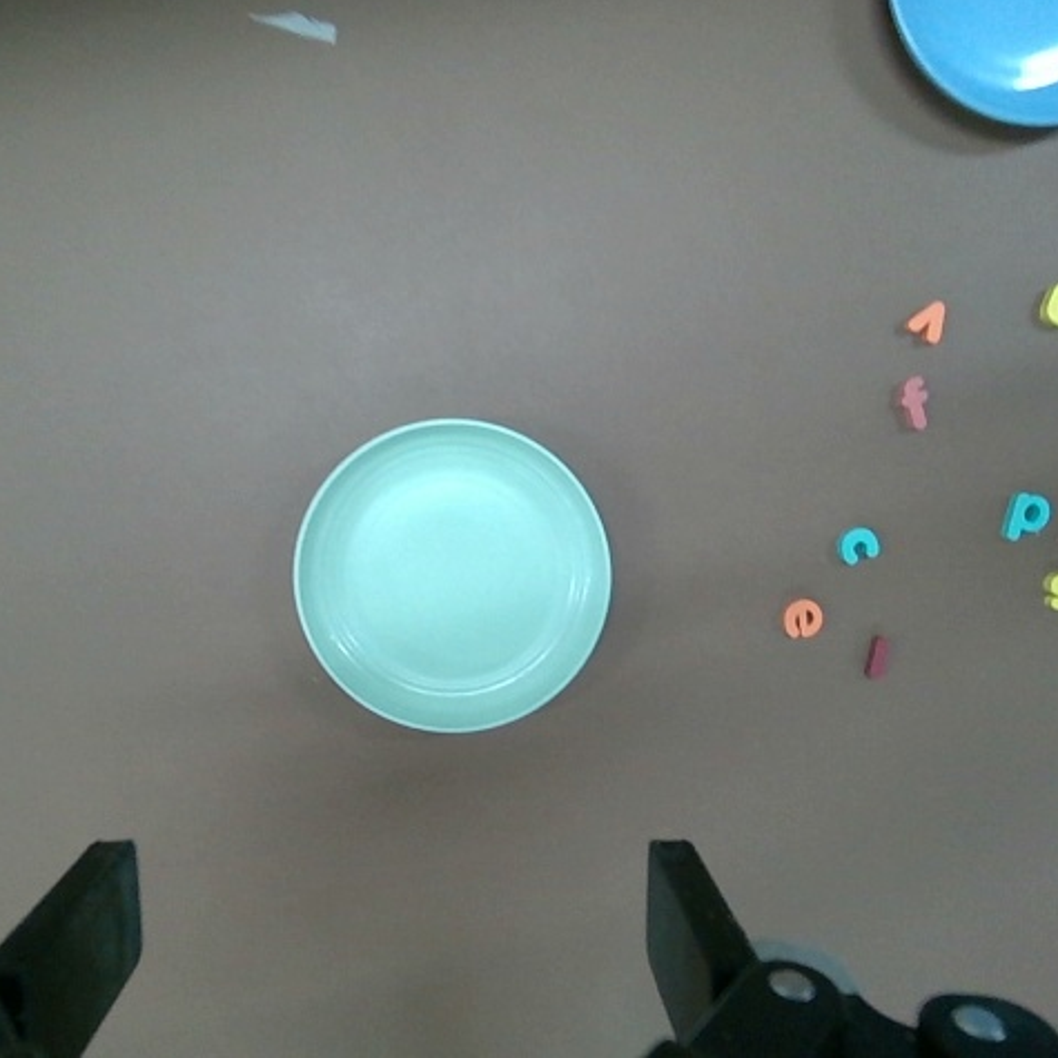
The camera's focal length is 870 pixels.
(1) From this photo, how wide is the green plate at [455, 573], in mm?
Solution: 198
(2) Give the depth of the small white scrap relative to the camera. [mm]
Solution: 526
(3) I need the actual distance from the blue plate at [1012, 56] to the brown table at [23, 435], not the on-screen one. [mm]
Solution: 665
